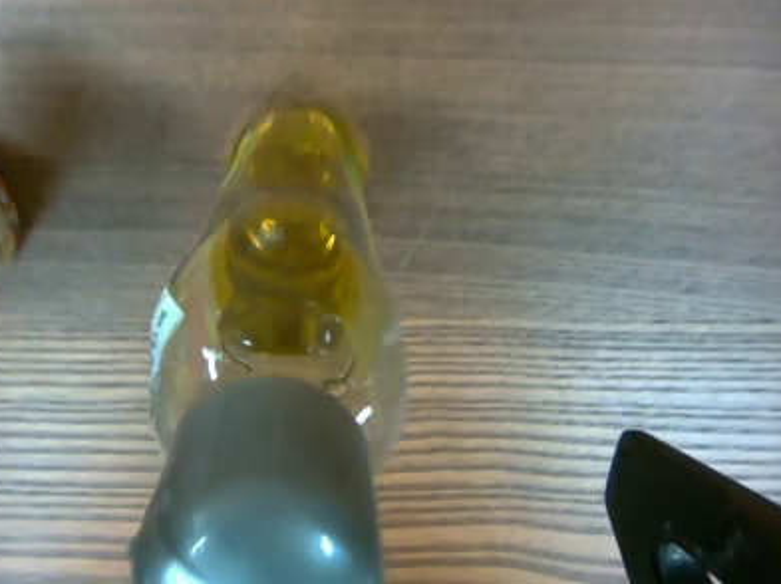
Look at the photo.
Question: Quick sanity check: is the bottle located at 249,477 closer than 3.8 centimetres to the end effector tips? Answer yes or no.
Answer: yes

